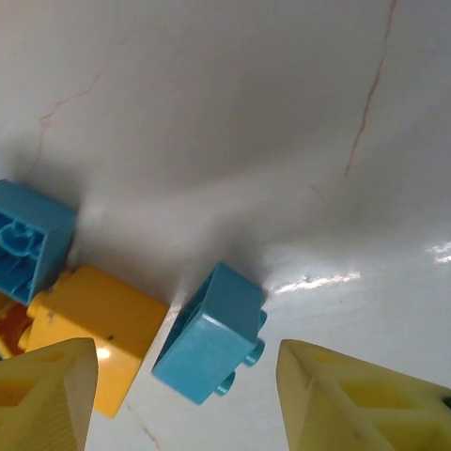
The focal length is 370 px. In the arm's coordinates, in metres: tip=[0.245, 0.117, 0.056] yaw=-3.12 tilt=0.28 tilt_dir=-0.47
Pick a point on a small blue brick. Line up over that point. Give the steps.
Small blue brick: at (212, 331)
Where the gripper would land: (198, 328)
Error right in the picture: about 0.005 m
Error up in the picture: about 0.000 m
Picture right, in the arm's axes = (cos(yaw), sin(yaw)) = (cos(-3.12), sin(-3.12)) = (-1.000, -0.022)
Picture up, in the arm's axes = (-sin(yaw), cos(yaw)) = (0.022, -1.000)
Move = error right * picture right + error up * picture up = 0.005 * (-1.000, -0.022) + 0.000 * (0.022, -1.000) = (-0.005, 0.000) m
Target = tip + move = (0.245, 0.117) + (-0.005, 0.000) = (0.240, 0.117) m
Length of the move = sqrt((-0.005)^2 + 0.000^2) = 0.005 m
Lined up before the move (within 0.02 m)? 0.005 < 0.02, so yes
